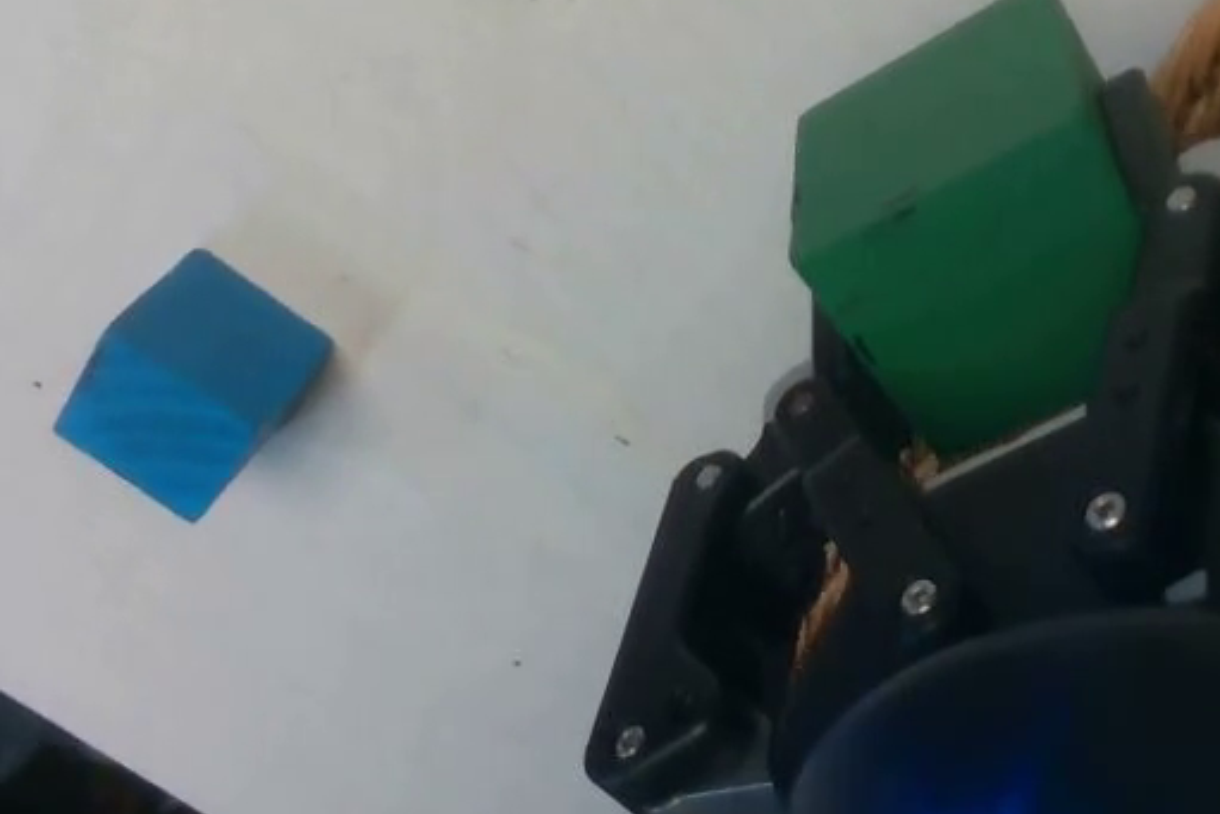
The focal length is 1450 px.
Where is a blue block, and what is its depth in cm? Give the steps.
Location: (204, 364)
Endpoints: (125, 478), (257, 288)
Size in pixels = sqrt((257 - 125)^2 + (478 - 288)^2) = 231 px
Real size ≈ 6.8 cm
Distance = focal length * real size / size in pixels = 1450 * 6.8 / 231 = 42.7 cm
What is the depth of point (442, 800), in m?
0.572
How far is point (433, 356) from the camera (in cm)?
45.0
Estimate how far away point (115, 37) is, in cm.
41.1
